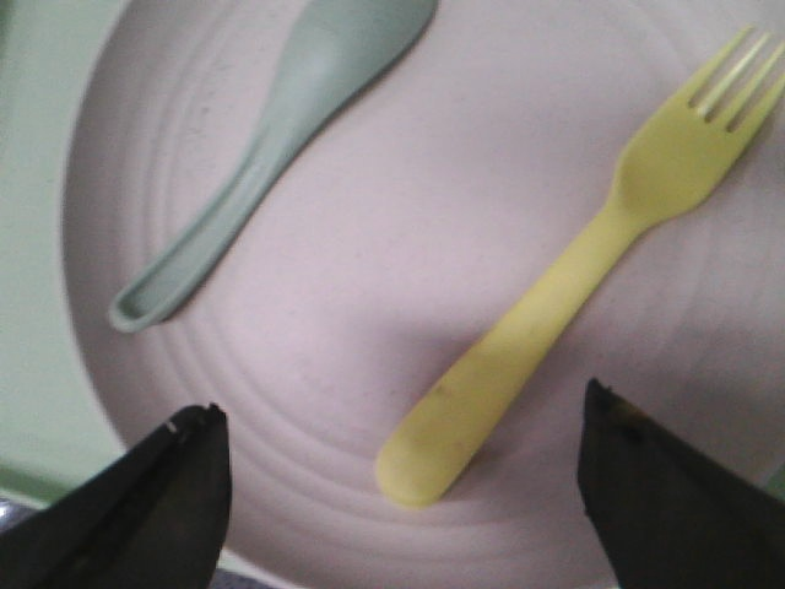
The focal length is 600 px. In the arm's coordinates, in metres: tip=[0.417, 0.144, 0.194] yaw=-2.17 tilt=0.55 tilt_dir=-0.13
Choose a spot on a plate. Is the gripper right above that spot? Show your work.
Plate: at (429, 205)
Where the gripper would land: (458, 414)
Offset right in the picture ~ -0.008 m
Offset up in the picture ~ 0.063 m
Picture right, in the arm's axes = (cos(yaw), sin(yaw)) = (cos(-2.17), sin(-2.17)) = (-0.564, -0.826)
Picture up, in the arm's axes = (-sin(yaw), cos(yaw)) = (0.826, -0.564)
Move = offset right * picture right + offset up * picture up = -0.008 * (-0.564, -0.826) + 0.063 * (0.826, -0.564) = (0.057, -0.029) m
Goal = tip + move = (0.417, 0.144) + (0.057, -0.029) = (0.474, 0.115) m
Distance to move = sqrt(0.057**2 + (-0.029)**2) = 0.064 m
Lined up (within 0.02 m)? 0.064 >= 0.02, so no
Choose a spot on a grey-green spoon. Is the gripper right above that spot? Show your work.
Grey-green spoon: at (345, 42)
Where the gripper would land: (458, 414)
Offset right in the picture ~ -0.028 m
Offset up in the picture ~ 0.110 m
Picture right, in the arm's axes = (cos(yaw), sin(yaw)) = (cos(-2.17), sin(-2.17)) = (-0.564, -0.826)
Picture up, in the arm's axes = (-sin(yaw), cos(yaw)) = (0.826, -0.564)
Move = offset right * picture right + offset up * picture up = -0.028 * (-0.564, -0.826) + 0.110 * (0.826, -0.564) = (0.107, -0.039) m
Goal = tip + move = (0.417, 0.144) + (0.107, -0.039) = (0.524, 0.105) m
Distance to move = sqrt(0.107**2 + (-0.039)**2) = 0.114 m
Lined up (within 0.02 m)? 0.114 >= 0.02, so no
